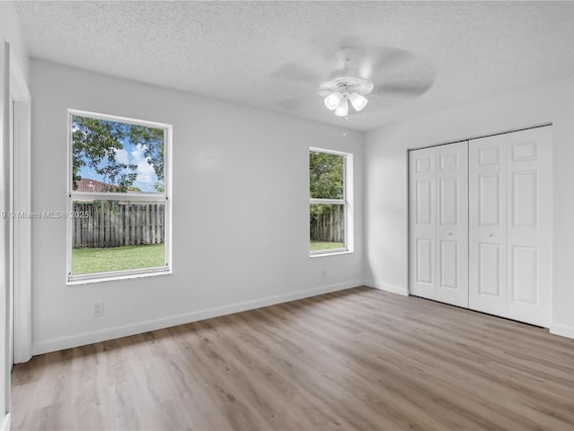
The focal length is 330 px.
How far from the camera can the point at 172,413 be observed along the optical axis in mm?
2038

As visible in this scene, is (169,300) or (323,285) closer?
(169,300)

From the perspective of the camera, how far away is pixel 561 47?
2.68 metres

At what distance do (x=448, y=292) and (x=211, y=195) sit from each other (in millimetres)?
3312

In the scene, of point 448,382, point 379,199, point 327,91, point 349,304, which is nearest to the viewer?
point 448,382

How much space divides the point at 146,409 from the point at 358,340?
75.8 inches

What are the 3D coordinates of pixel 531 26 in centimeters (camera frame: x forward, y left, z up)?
(239, -176, 136)

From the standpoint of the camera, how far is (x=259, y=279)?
166 inches

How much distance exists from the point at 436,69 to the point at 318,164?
220cm

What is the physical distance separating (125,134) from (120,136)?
0.18 feet

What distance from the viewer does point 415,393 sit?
7.44ft

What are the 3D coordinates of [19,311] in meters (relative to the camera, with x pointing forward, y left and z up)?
(2.63, 2.16, -0.77)

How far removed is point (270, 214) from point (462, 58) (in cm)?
264

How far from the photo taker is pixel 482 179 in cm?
403

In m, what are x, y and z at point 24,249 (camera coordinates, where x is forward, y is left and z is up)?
(2.65, 2.14, -0.28)

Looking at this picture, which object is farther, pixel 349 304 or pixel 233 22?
pixel 349 304

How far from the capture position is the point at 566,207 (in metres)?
3.29

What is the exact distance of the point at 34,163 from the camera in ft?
9.20

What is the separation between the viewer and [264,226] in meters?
4.27

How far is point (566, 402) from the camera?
84.9 inches

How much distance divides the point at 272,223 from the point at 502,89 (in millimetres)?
3017

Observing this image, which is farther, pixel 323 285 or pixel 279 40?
pixel 323 285

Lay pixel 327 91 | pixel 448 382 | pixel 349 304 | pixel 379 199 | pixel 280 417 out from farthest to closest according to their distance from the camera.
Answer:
pixel 379 199, pixel 349 304, pixel 327 91, pixel 448 382, pixel 280 417
